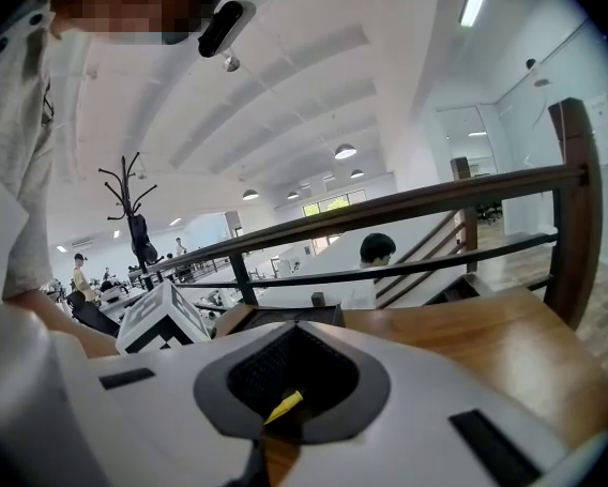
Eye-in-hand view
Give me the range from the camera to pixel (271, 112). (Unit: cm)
327.2 cm
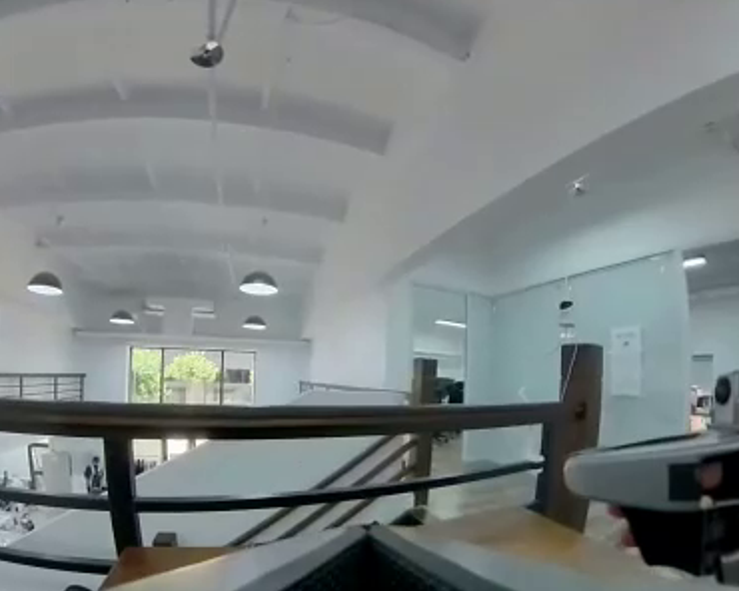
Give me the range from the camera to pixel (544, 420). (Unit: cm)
100.8 cm
